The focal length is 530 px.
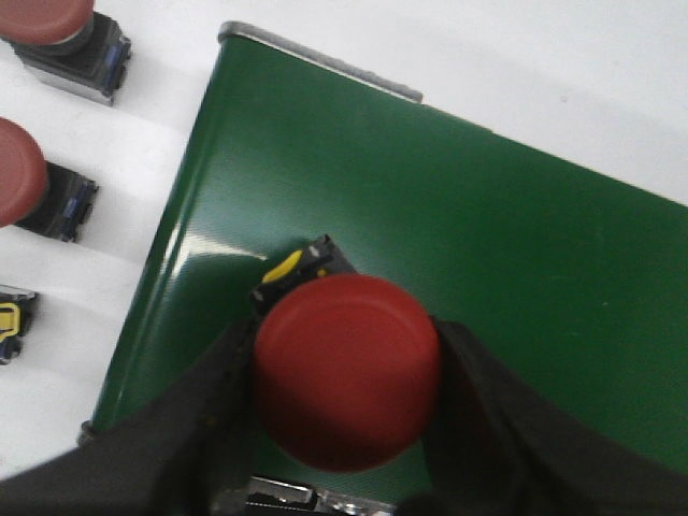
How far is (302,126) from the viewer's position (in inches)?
7.77

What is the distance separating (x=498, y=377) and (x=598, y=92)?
26.7 centimetres

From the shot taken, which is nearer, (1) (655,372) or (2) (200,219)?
(2) (200,219)

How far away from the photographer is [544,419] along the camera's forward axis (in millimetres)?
80

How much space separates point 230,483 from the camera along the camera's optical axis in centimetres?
9.0

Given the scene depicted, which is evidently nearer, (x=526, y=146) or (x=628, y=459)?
(x=628, y=459)

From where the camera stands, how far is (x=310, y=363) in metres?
0.104

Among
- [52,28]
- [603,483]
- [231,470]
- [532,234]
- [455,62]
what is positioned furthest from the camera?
[455,62]

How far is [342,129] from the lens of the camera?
0.658ft

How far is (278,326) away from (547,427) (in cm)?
5.3

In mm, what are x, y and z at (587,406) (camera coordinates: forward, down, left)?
(214, 69, -98)

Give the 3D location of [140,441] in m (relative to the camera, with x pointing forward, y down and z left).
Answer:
(0.070, 0.027, 0.027)

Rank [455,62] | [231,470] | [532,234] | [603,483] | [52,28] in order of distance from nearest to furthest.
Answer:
[603,483], [231,470], [52,28], [532,234], [455,62]

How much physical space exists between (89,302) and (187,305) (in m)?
0.083

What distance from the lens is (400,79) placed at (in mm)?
281

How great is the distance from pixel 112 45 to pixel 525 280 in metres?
0.195

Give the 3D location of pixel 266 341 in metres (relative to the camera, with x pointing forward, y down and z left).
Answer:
(0.107, 0.022, 0.016)

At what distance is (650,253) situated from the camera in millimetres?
225

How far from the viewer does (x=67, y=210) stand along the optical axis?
214 millimetres

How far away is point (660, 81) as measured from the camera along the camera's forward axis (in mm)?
319

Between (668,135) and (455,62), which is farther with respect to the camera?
(668,135)

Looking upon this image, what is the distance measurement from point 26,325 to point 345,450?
0.600 feet

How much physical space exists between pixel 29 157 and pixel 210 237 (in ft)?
0.202
